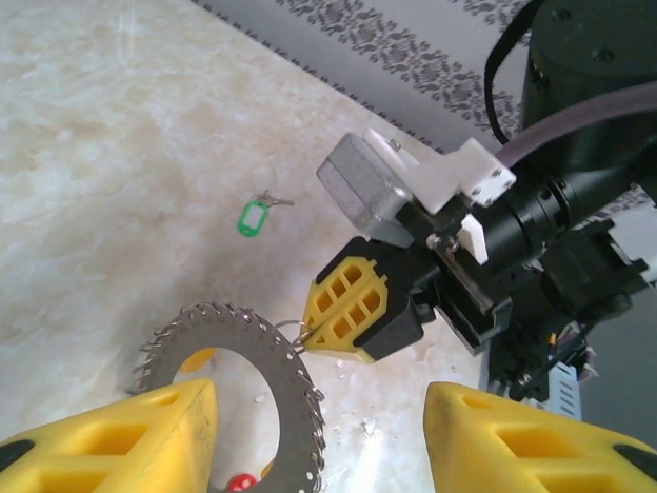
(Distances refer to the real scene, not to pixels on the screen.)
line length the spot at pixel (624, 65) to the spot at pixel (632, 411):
0.50 m
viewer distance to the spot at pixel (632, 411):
0.49 m
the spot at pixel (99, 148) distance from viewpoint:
0.41 m
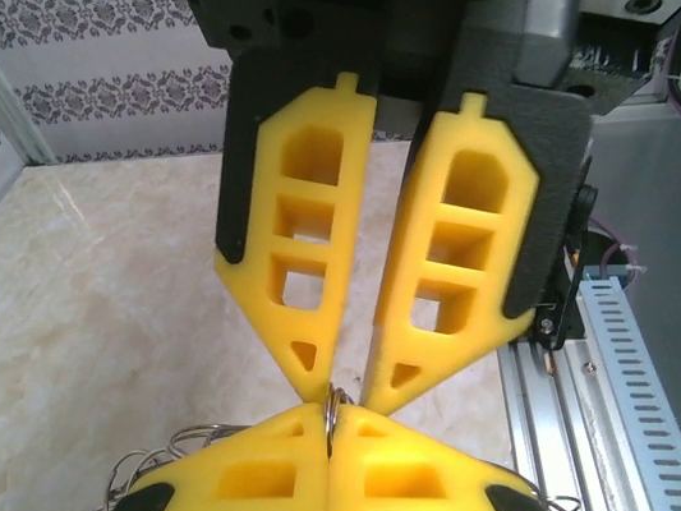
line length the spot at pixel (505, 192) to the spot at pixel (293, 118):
0.04 m
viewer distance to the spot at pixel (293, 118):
0.09 m
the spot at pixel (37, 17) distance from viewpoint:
0.70 m
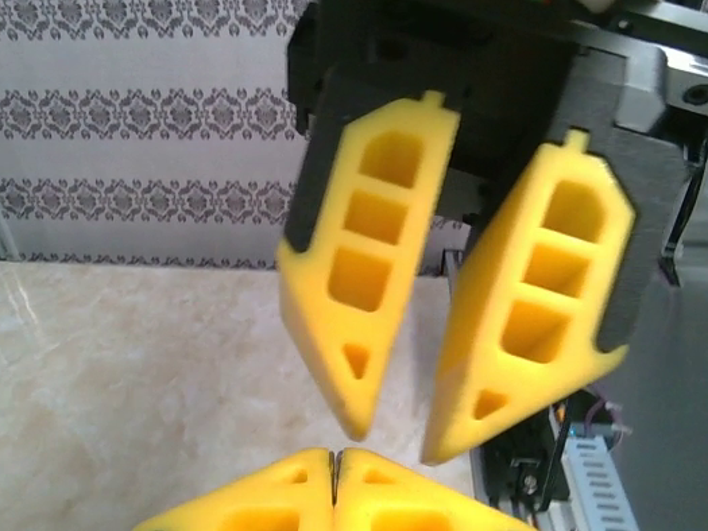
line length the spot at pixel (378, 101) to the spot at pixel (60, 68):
0.76 m
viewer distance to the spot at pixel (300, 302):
0.10 m
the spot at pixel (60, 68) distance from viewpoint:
0.70 m
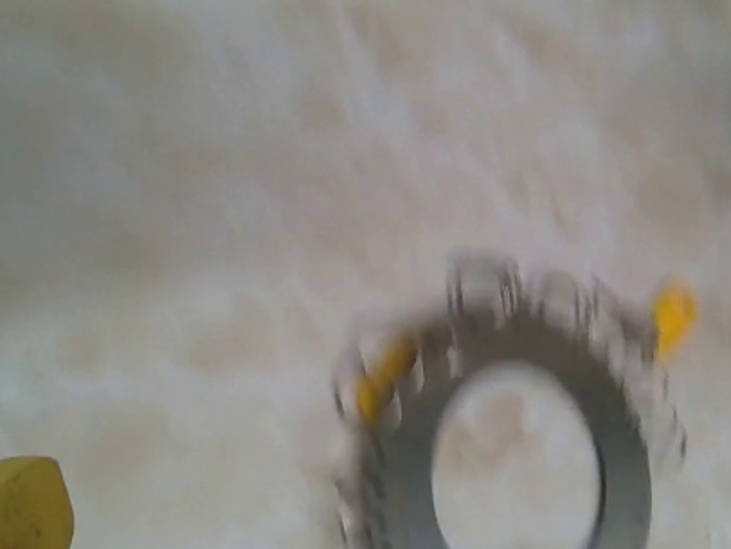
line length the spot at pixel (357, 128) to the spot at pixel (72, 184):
0.11 m
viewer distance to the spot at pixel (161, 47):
0.27 m
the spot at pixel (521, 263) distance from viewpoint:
0.31 m
